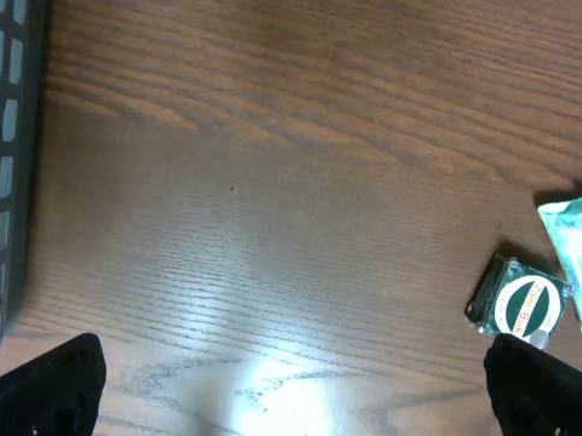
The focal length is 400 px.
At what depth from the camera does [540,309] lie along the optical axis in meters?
0.312

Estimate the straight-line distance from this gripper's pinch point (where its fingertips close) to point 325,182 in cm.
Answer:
23.1

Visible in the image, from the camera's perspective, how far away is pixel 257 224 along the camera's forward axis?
318mm

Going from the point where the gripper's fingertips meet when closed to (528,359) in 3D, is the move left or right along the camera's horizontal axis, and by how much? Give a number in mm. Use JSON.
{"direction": "right", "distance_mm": 48}

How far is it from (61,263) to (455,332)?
334mm

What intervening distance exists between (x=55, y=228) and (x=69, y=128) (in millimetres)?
79

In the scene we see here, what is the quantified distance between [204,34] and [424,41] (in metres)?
0.169

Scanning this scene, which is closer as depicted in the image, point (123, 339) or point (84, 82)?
point (84, 82)

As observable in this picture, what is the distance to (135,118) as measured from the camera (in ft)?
0.988

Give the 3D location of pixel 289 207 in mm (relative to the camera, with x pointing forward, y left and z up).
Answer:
(317, 2, 8)

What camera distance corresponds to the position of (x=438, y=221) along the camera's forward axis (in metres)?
0.324

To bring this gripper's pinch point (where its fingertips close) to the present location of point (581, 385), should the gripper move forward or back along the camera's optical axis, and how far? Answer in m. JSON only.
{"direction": "back", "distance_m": 0.028}

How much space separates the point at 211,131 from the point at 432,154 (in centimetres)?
17.6

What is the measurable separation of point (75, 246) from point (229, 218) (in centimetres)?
12.5

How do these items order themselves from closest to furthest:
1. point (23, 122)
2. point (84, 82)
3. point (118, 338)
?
point (23, 122)
point (84, 82)
point (118, 338)

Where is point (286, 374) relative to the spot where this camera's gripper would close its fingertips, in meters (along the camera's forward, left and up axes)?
(0.242, 0.003, -0.101)

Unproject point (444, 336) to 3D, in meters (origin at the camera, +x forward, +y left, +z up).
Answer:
(0.339, -0.133, -0.103)

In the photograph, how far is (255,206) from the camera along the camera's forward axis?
31.6cm

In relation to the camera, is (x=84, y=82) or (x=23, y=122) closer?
(x=23, y=122)

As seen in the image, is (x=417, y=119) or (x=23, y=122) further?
(x=417, y=119)

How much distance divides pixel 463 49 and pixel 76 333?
387 millimetres

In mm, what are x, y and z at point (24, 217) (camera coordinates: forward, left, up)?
(296, 201, 0)

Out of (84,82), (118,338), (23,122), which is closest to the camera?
(23,122)

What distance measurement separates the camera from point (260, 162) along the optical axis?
1.020 feet

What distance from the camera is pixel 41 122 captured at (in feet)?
0.979

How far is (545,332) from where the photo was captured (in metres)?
0.315

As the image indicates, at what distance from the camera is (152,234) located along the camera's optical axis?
0.315 metres
